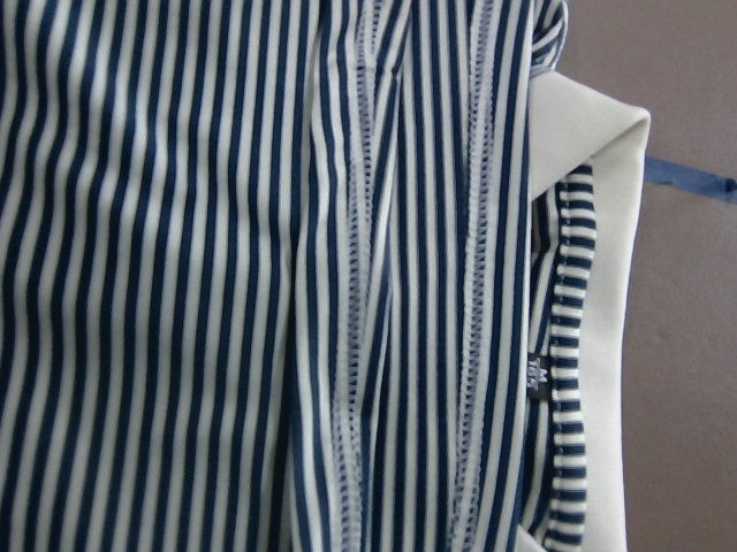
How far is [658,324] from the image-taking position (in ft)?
0.643

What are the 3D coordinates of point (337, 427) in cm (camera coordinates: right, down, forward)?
(-0.9, 4.4, 15.2)

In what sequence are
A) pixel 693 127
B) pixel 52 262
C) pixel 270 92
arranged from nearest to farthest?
pixel 52 262, pixel 270 92, pixel 693 127

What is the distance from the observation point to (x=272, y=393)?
15.3cm

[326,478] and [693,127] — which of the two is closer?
[326,478]

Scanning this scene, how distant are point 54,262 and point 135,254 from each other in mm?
21

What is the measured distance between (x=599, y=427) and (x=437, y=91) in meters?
0.122

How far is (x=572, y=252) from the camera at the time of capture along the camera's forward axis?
0.580 feet

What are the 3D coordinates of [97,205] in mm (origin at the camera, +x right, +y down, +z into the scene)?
(-75, -19, 147)

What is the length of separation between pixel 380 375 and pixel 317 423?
0.074 feet

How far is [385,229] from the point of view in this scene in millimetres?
162

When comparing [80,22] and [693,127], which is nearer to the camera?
[80,22]

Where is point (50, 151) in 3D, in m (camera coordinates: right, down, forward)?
(-0.089, -0.034, 0.148)

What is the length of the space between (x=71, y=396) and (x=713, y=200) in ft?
0.769

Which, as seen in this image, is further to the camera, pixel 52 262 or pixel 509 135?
pixel 509 135

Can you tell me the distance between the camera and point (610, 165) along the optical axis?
0.183m

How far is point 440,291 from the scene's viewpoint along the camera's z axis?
6.47 inches

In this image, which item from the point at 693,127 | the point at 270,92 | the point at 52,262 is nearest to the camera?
the point at 52,262

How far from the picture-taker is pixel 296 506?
0.145 metres

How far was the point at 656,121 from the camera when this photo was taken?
0.208 metres

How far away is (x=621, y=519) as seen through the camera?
170 millimetres

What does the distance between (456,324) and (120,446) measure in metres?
0.101

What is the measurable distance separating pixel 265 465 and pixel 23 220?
95mm
